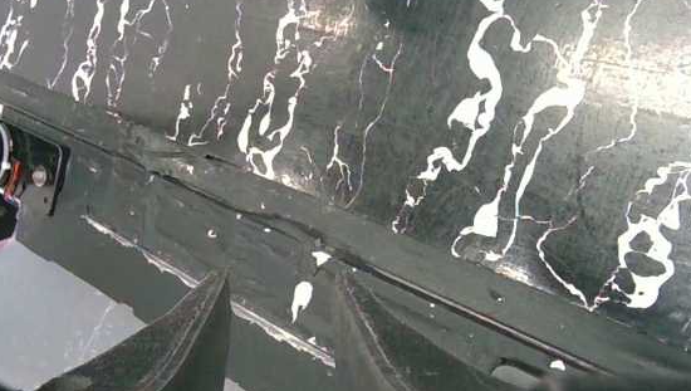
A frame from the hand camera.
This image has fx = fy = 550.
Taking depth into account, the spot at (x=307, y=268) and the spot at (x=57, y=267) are 28 cm apart.
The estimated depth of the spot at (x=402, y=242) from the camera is 34 cm.
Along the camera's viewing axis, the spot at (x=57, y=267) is 49 cm out.
